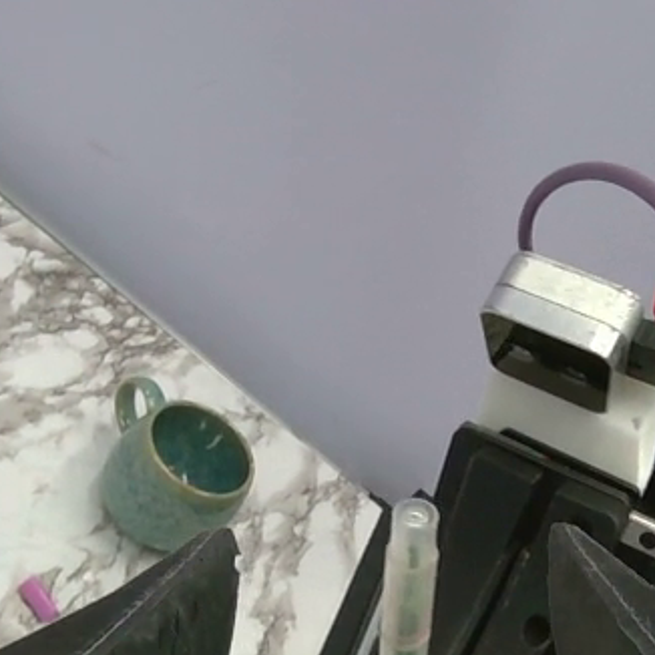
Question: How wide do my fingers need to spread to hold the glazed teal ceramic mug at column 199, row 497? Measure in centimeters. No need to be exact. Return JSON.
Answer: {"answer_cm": 10}

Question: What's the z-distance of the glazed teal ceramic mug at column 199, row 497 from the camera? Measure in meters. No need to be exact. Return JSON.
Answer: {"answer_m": 0.57}

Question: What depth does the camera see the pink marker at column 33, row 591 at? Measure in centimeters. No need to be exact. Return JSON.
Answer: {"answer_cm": 53}

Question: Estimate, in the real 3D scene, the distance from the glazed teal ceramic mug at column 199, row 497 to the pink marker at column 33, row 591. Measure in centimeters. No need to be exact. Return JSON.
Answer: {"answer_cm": 13}

